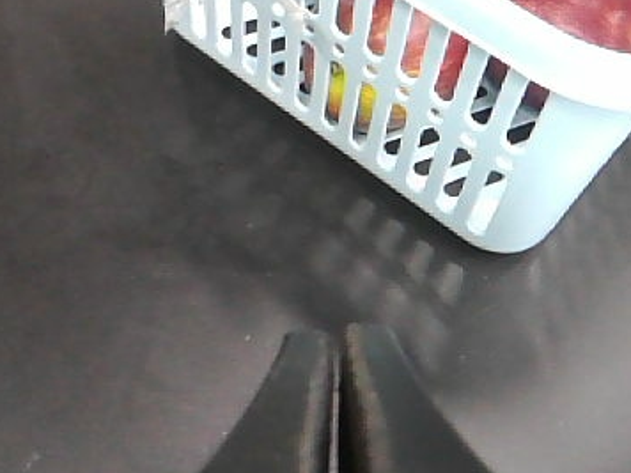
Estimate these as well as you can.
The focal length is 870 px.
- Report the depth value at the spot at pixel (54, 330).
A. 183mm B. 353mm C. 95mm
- B
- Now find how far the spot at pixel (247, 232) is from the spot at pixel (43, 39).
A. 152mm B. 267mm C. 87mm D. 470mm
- A
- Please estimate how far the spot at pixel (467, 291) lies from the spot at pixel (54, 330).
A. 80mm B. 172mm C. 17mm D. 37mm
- B
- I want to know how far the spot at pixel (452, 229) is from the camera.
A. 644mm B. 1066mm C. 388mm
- C
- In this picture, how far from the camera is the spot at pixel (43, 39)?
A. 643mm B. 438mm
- B
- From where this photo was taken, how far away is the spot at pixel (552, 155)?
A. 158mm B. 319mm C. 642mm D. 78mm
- B
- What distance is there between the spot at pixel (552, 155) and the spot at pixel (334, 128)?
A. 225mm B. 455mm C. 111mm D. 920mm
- C
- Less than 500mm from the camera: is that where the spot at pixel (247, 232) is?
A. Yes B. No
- A
